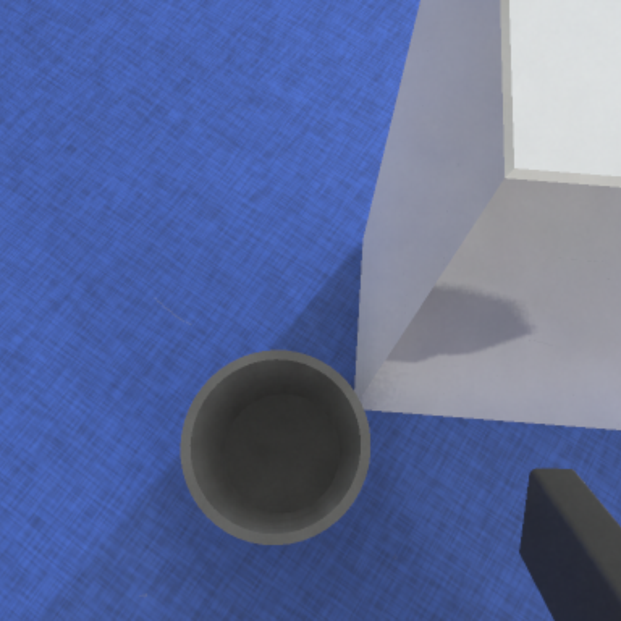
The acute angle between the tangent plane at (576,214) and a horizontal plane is 90 degrees.
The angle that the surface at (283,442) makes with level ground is 0 degrees.
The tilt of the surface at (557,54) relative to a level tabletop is 0 degrees.
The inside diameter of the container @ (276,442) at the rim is 2.2 in.
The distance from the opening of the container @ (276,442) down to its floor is 2.1 in.
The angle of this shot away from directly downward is 17 degrees.
